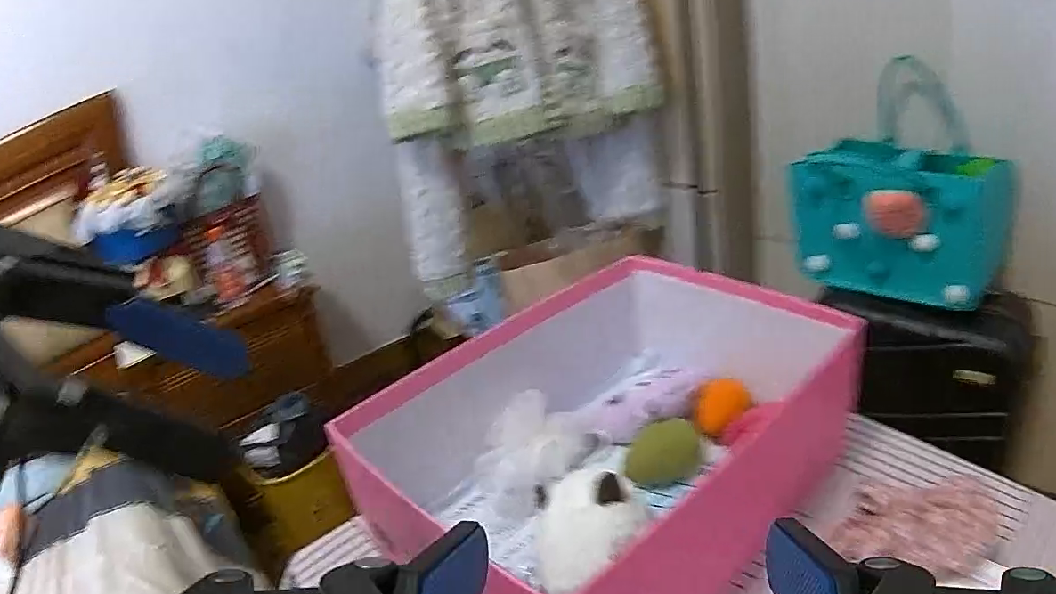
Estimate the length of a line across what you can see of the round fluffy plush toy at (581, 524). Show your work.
Real span ≈ 6.9 cm
Edge pixels: (538, 568), (626, 480)
Apparent span = sqrt((626 - 538)^2 + (568 - 480)^2) = 124 px
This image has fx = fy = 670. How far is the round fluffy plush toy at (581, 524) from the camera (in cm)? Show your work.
Distance = focal length * real span / apparent span = 670 * 6.9 / 124 = 37.3 cm
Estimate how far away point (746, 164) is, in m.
1.299
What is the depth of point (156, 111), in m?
1.178
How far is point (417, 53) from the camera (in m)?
1.004
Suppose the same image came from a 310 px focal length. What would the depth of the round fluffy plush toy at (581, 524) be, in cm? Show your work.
Distance = focal length * real span / apparent span = 310 * 6.9 / 124 = 17.2 cm
